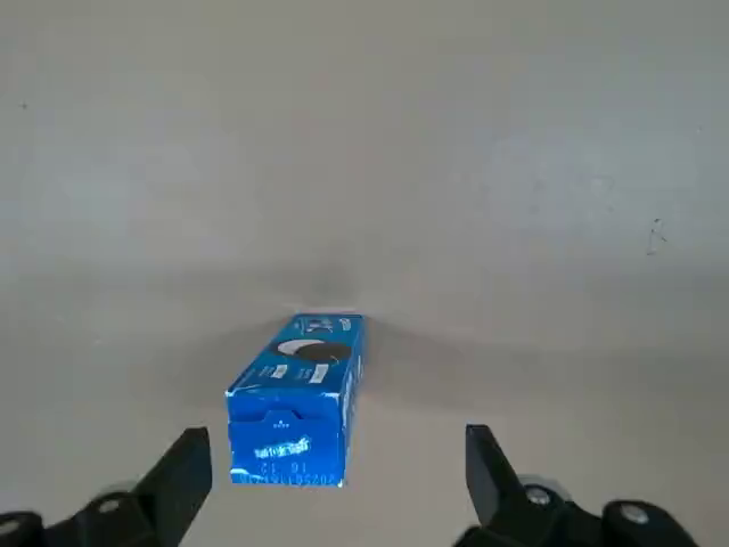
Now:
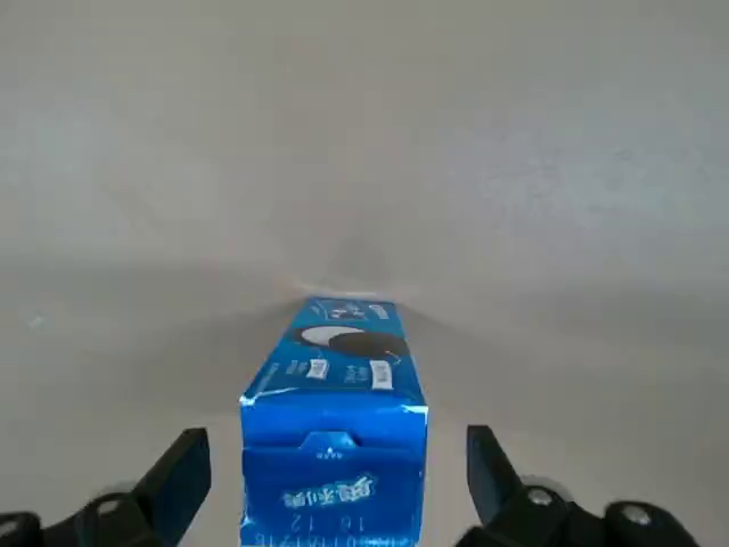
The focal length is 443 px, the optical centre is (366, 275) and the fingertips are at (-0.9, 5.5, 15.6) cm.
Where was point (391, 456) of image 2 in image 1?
[318, 424]
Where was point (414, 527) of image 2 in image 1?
[338, 469]
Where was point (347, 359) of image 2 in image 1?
[302, 363]
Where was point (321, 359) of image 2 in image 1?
[284, 364]
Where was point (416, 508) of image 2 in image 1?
[339, 457]
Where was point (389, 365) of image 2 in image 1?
[328, 367]
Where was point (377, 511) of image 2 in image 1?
[313, 459]
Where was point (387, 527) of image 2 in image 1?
[321, 469]
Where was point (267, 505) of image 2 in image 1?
[245, 457]
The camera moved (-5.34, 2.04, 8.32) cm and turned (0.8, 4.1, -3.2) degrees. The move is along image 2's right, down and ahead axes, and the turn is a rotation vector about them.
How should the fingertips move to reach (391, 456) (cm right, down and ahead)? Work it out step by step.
Same point in image 1: (318, 424)
Lens distortion: small
With the camera's turn undone = (318, 424) rotated by (-0.8, -4.1, 3.2) degrees = (277, 429)
Shift in x = 277 - 391 = -114 px
Pixels from centre = 277 - 366 = -89 px
Depth = (focal length * move right - pixels from centre * move ahead) / shift = (443 * (-5.34) - (-89) * 8.32) / (-114) = (-2365.62 - (-740.48)) / (-114) = -1625.14 / (-114) = 14.3 cm
Right of the camera = (x - centre x) * depth / focal length = (391 - 366) * 14.3 / 443 = 0.8 cm
Down from the camera = (y - centre y) * depth / focal length = (456 - 275) * 14.3 / 443 = 5.8 cm
From the fingertips = (right, down, depth) - fingertips = (0.8, 5.8, 14.3) - (-0.9, 5.5, 15.6) = (1.7, 0.3, -1.3) cm
Is that point where the fingertips would close? yes
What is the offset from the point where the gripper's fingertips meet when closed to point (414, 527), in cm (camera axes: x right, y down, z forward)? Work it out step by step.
Same point in image 1: (338, 469)
Lens distortion: small
With the camera's turn undone = (338, 469) rotated by (-0.8, -4.1, 3.2) degrees = (295, 475)
Shift in x = 295 - 414 = -119 px
Pixels from centre = 295 - 366 = -71 px
Depth = (focal length * move right - pixels from centre * move ahead) / shift = (443 * (-5.34) - (-71) * 8.32) / (-119) = (-2365.62 - (-590.72)) / (-119) = -1774.9 / (-119) = 14.9 cm
Right of the camera = (x - centre x) * depth / focal length = (414 - 366) * 14.9 / 443 = 1.6 cm
Down from the camera = (y - centre y) * depth / focal length = (527 - 275) * 14.9 / 443 = 8.5 cm
From the fingertips = (right, down, depth) - fingertips = (1.6, 8.5, 14.9) - (-0.9, 5.5, 15.6) = (2.5, 3.0, -0.7) cm
Is that point where the fingertips would close? no
